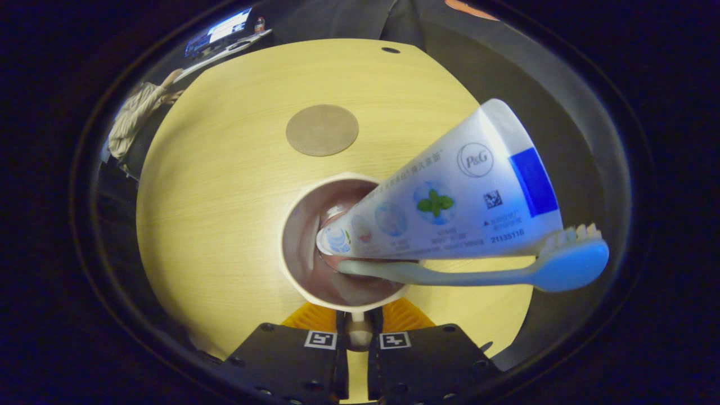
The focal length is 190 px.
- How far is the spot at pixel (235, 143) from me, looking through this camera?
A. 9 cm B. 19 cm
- B
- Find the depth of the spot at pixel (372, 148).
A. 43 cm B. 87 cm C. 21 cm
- C
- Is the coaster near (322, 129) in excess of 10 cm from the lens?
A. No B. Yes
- B
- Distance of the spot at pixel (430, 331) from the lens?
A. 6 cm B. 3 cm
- A
